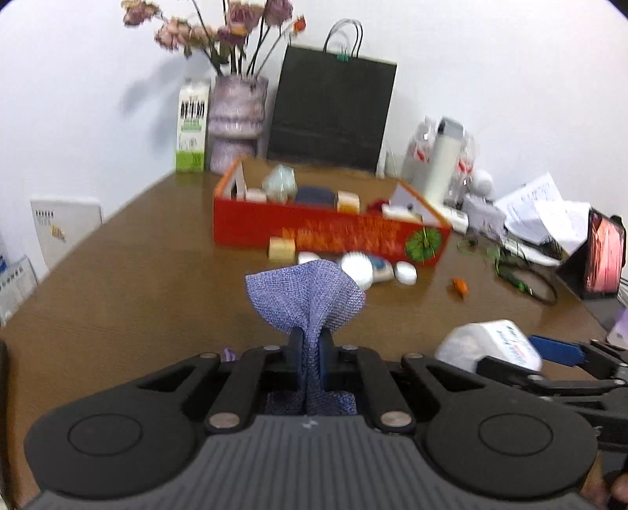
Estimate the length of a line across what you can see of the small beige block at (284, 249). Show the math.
Actual size: about 3.2 cm
Edge pixels: (269, 248), (295, 250)
Size in the image = sqrt((295 - 269)^2 + (250 - 248)^2) = 26 px
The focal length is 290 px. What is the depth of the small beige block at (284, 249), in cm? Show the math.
Depth = focal length * actual size / size in the image = 290 * 3.2 / 26 = 35.7 cm
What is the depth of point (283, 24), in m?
0.534
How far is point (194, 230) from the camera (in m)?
0.397
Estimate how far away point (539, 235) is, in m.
0.623
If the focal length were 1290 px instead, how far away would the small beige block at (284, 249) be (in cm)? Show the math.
Depth = focal length * actual size / size in the image = 1290 * 3.2 / 26 = 158.8 cm
